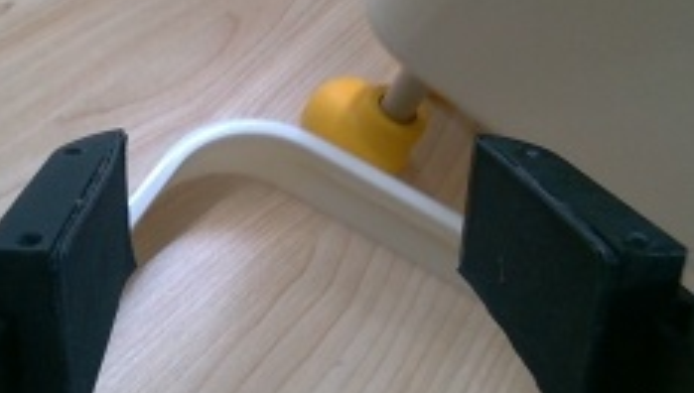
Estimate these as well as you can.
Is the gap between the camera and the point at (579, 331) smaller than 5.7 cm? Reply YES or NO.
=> NO
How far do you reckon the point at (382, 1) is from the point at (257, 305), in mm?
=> 102 mm
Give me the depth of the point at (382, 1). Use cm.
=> 18.6 cm
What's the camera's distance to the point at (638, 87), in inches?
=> 6.3 in
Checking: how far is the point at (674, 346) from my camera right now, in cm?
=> 7.5 cm
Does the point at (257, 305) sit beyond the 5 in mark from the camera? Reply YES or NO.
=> YES
